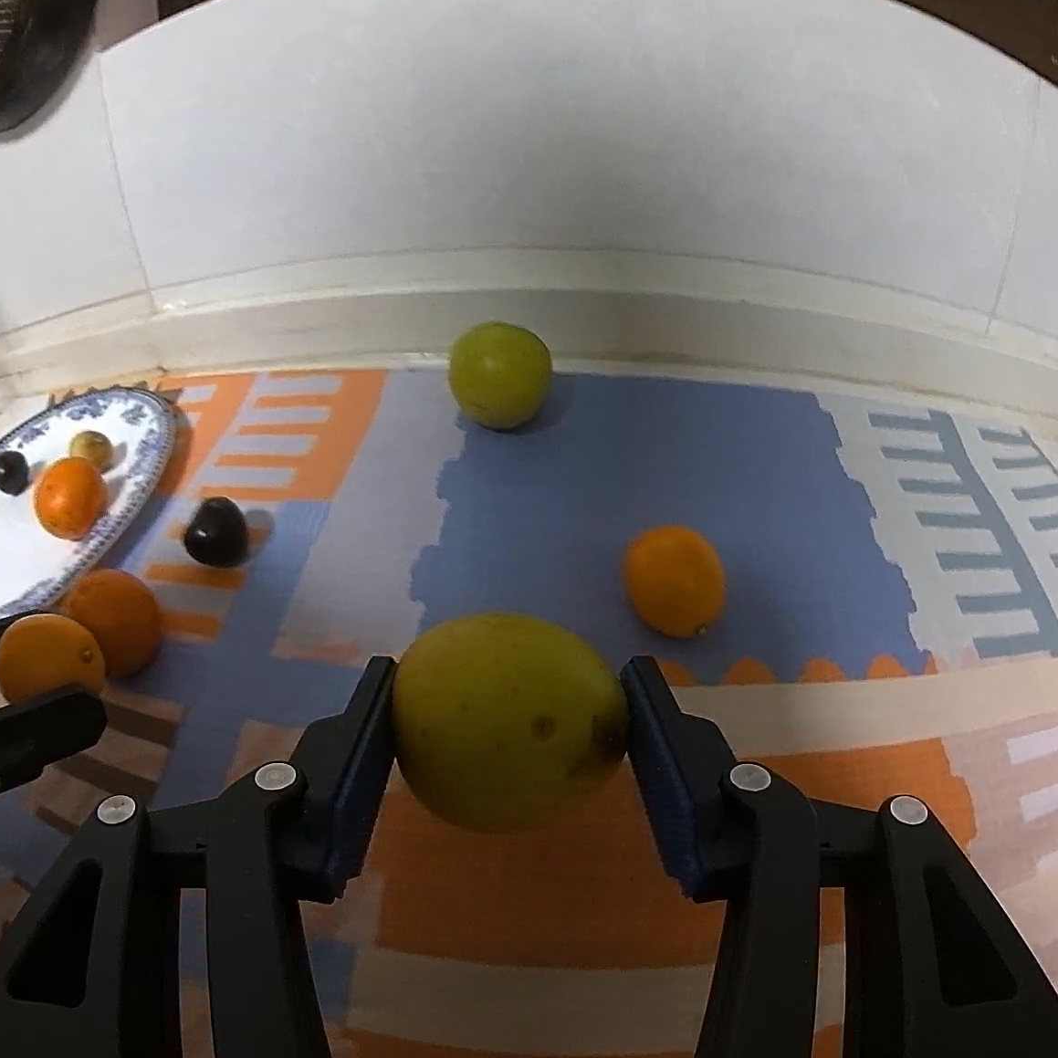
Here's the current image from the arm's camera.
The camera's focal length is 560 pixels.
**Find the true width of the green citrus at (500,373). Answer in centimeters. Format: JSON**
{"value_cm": 5}

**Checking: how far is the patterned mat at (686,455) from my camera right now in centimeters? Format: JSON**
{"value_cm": 25}

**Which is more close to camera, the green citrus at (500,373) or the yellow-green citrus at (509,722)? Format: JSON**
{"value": "yellow-green citrus"}

